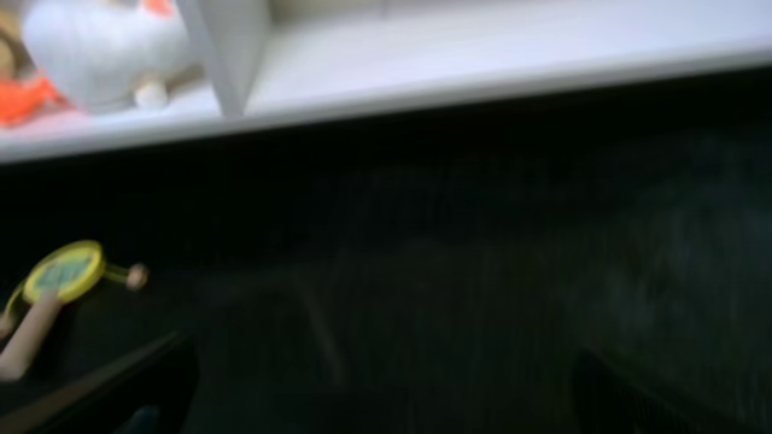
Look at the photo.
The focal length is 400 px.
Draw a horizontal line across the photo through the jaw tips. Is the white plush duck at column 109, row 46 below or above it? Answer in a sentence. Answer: In the photo, the white plush duck at column 109, row 46 is above the jaw tips.
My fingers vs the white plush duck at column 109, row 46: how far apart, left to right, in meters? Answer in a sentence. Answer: To line the gripper up with the white plush duck at column 109, row 46, it needs to move 0.188 m left.
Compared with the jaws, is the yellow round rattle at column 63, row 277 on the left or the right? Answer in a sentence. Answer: In the photo, the yellow round rattle at column 63, row 277 is found to the left of the gripper.
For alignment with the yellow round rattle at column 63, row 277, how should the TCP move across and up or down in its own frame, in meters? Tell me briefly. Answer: Shift 0.235 m left and 0.097 m down.
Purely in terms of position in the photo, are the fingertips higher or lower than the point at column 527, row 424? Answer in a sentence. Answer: In the photo, the fingertips appear higher than the point at column 527, row 424.
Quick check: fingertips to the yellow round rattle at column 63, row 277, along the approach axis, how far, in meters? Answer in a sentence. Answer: Ignoring sideways offset, the yellow round rattle at column 63, row 277 is ahead of the fingertips along the approach axis by 0.152 m.
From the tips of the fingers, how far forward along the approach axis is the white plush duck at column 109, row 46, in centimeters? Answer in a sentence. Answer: The gripper's remaining advance to be level with the white plush duck at column 109, row 46 is 21.0 cm.
